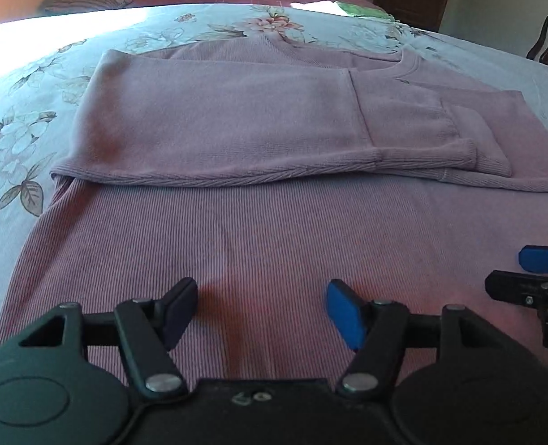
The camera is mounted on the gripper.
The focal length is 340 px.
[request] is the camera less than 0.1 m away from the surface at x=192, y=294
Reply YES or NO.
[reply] NO
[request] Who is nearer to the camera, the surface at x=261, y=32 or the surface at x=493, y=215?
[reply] the surface at x=493, y=215
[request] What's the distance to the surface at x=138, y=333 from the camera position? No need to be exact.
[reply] 0.08 m
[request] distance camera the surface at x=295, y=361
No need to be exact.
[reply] 0.14 m
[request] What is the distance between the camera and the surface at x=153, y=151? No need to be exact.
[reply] 0.22 m
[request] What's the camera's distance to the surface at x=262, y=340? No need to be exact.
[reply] 0.14 m
